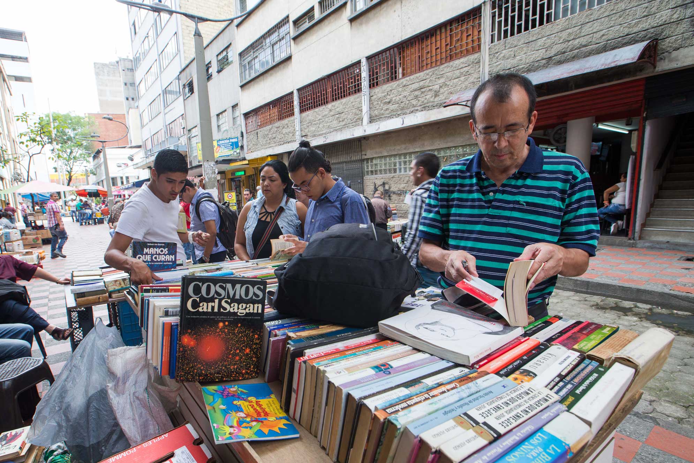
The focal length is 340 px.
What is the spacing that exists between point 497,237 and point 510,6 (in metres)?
8.64

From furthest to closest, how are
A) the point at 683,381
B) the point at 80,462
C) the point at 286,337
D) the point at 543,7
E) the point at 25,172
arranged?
the point at 25,172 > the point at 543,7 > the point at 683,381 > the point at 80,462 > the point at 286,337

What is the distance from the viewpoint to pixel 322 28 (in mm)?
12984

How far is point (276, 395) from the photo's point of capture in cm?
115

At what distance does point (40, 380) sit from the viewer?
7.32ft

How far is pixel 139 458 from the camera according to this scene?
1.19 metres

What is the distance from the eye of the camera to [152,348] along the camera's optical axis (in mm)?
1259

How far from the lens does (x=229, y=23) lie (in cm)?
1894

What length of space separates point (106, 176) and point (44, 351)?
2441cm

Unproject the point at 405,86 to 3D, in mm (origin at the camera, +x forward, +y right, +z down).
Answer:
(10500, 1783, -4454)

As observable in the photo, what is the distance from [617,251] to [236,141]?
17.1 m

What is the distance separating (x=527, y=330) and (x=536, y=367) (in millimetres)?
273

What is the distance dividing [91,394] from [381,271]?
1.62 meters

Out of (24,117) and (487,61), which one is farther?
(24,117)

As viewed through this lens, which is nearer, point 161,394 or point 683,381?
point 161,394

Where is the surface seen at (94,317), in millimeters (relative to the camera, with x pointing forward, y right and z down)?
(4949, -3651, 1241)

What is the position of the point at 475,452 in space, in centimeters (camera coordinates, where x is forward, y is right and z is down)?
(64, 24, 41)

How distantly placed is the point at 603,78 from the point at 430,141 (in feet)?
14.0

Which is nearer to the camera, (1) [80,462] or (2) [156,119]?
(1) [80,462]

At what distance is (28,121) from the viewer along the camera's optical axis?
24.8m

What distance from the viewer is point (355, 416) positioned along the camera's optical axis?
783 millimetres

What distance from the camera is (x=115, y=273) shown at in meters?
2.86

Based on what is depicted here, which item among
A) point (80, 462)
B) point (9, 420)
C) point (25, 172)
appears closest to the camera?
point (80, 462)
